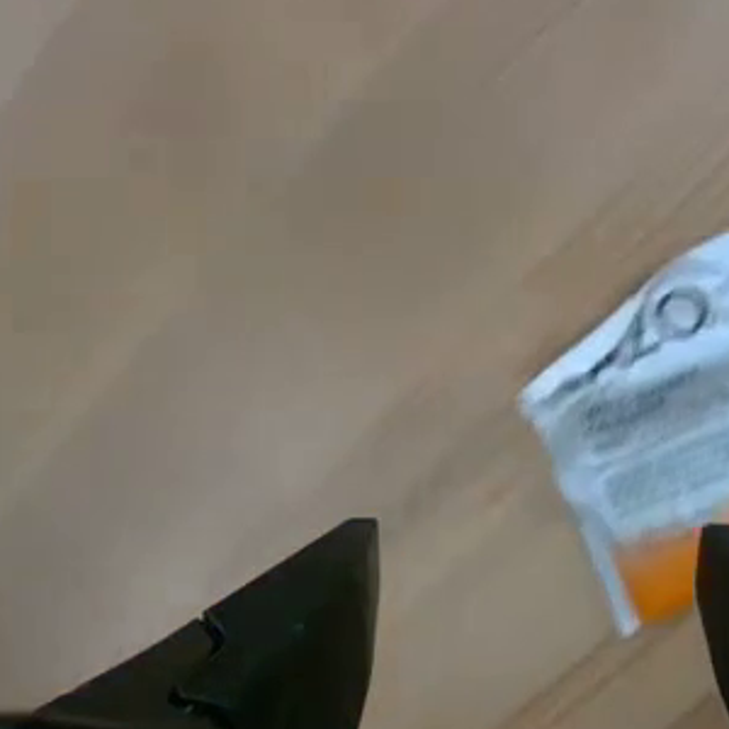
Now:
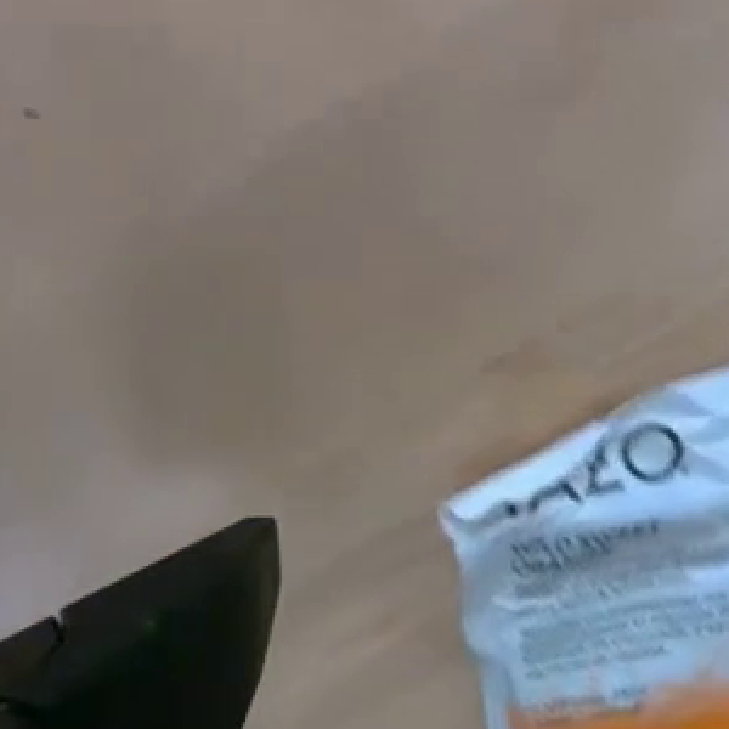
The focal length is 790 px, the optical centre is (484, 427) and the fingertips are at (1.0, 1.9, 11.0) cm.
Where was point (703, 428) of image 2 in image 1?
[721, 283]
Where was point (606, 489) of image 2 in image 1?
[648, 352]
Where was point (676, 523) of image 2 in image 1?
[713, 367]
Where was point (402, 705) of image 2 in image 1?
[523, 559]
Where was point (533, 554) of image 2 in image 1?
[602, 416]
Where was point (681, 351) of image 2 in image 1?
[691, 221]
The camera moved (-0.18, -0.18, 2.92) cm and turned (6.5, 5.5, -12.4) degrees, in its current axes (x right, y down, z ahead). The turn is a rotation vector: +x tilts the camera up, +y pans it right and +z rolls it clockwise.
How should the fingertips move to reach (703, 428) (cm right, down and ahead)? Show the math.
In image 1: (721, 283)
Lens distortion: small
Corrected for the turn = (721, 283) rotated by (-6.5, -5.5, 12.4) degrees = (654, 420)
Disparity in x = 654 - 703 = -49 px
Pixels from centre = 654 - 484 = 170 px
Depth = (focal length * move right - pixels from centre * move ahead) / disparity = (790 * (-0.18) - 170 * 2.92) / (-49) = (-142.2 - 496.4) / (-49) = -638.6 / (-49) = 13.0 cm
Right of the camera = (x - centre x) * depth / focal length = (703 - 484) * 13.0 / 790 = 3.6 cm
Down from the camera = (y - centre y) * depth / focal length = (428 - 427) * 13.0 / 790 = 0.0 cm
From the fingertips = (right, down, depth) - fingertips = (3.6, 0.0, 13.0) - (1.0, 1.9, 11.0) = (2.6, -1.9, 2.0) cm
Is that point where the fingertips would close? no
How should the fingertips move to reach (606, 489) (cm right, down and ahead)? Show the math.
In image 1: (648, 352)
Lens distortion: small
Corrected for the turn = (648, 352) rotated by (-6.5, -5.5, 12.4) degrees = (573, 470)
Disparity in x = 573 - 606 = -33 px
Pixels from centre = 573 - 484 = 89 px
Depth = (focal length * move right - pixels from centre * move ahead) / disparity = (790 * (-0.18) - 89 * 2.92) / (-33) = (-142.2 - 259.88) / (-33) = -402.08 / (-33) = 12.2 cm
Right of the camera = (x - centre x) * depth / focal length = (606 - 484) * 12.2 / 790 = 1.9 cm
Down from the camera = (y - centre y) * depth / focal length = (489 - 427) * 12.2 / 790 = 1.0 cm
From the fingertips = (right, down, depth) - fingertips = (1.9, 1.0, 12.2) - (1.0, 1.9, 11.0) = (0.9, -0.9, 1.2) cm
Is that point where the fingertips would close? maybe
